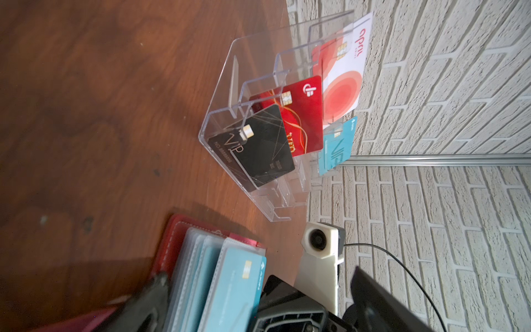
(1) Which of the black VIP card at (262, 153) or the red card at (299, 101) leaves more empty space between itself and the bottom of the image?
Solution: the red card
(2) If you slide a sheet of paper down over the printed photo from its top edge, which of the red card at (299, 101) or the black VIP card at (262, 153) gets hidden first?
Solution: the red card
